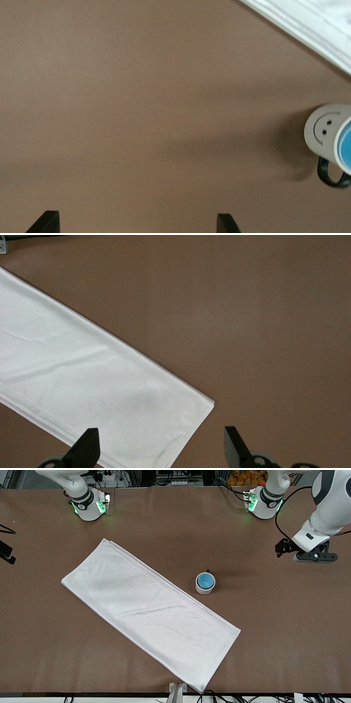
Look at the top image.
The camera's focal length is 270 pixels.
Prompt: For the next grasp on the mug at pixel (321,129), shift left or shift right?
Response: right

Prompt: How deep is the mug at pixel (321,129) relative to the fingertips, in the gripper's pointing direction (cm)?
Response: ~27.3 cm

